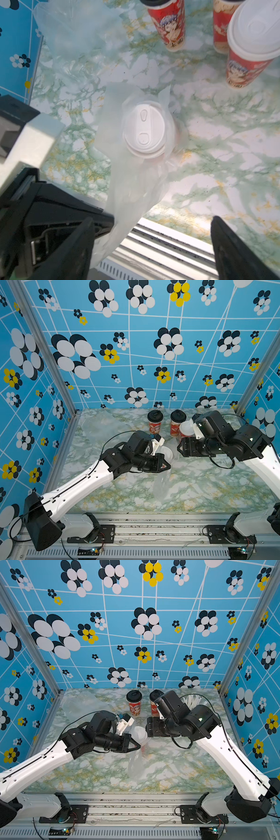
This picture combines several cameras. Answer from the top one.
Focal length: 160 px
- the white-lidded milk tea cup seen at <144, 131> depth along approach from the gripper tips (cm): 17
